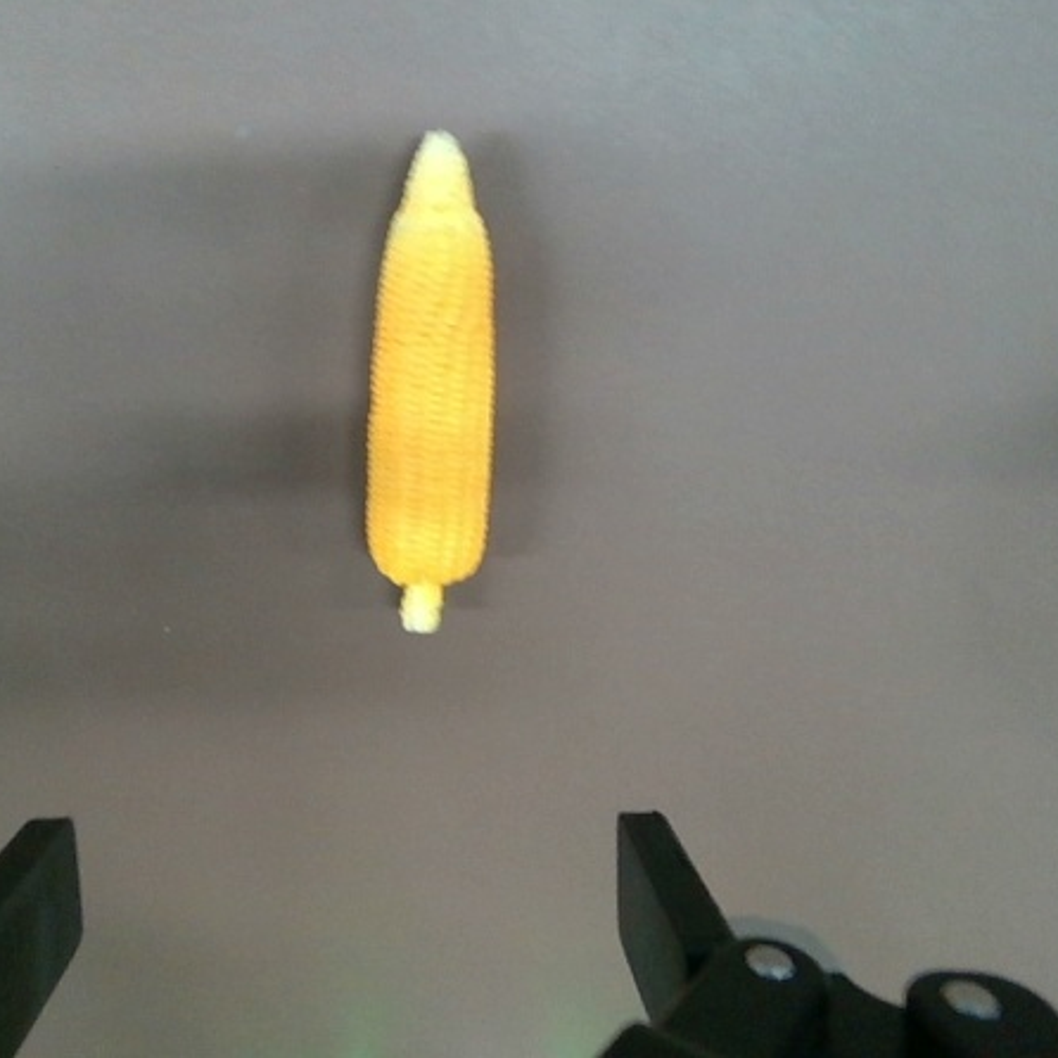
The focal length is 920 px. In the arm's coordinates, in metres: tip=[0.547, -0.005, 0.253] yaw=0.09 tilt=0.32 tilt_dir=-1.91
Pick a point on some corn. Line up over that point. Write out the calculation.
Corn: pixel (430, 373)
Spot straight below the gripper: (451, 434)
Error right in the image: about -0.008 m
Error up in the image: about 0.025 m
Image right, in the arm's axes = (cos(yaw), sin(yaw)) = (cos(0.09), sin(0.09)) = (0.996, 0.090)
Image up, in the arm's axes = (-sin(yaw), cos(yaw)) = (-0.090, 0.996)
Move = error right * image right + error up * image up = -0.008 * (0.996, 0.090) + 0.025 * (-0.090, 0.996) = (-0.010, 0.024) m
Goal = tip + move = (0.547, -0.005) + (-0.010, 0.024) = (0.537, 0.019) m
Distance to move = sqrt((-0.010)^2 + 0.024^2) = 0.026 m
Lined up to begin with (within 0.02 m)? 0.026 >= 0.02, so no
